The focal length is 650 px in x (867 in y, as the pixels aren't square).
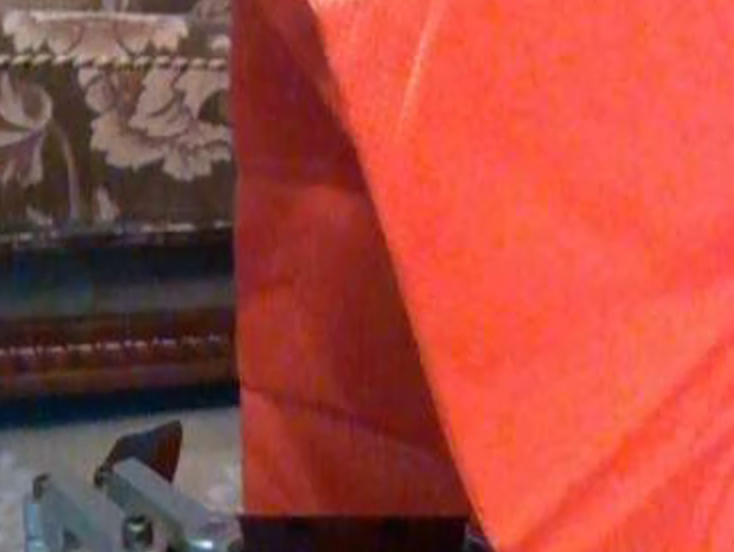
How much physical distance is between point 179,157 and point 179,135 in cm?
2.1

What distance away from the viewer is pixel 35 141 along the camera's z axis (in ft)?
2.479

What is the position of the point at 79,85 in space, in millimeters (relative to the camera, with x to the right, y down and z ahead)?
(-359, -178, 769)

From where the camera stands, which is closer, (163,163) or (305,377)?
(305,377)

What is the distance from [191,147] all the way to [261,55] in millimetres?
582

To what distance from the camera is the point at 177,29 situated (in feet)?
2.772

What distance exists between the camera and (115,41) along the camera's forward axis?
80.4 centimetres

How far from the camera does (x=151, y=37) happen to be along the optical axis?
2.708ft

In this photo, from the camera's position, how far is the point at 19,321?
34.71 inches

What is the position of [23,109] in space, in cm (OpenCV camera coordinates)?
(-42.2, -15.3, 74.8)

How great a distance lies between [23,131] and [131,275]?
22.5 centimetres

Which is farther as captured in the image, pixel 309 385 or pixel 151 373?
pixel 151 373

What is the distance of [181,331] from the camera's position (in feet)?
3.150

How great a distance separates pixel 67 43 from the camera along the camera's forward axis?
0.778 metres

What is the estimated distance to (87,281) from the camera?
895 mm

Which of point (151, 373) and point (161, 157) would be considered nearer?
point (161, 157)

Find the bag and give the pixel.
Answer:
(573,137)

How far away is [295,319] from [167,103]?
590 millimetres
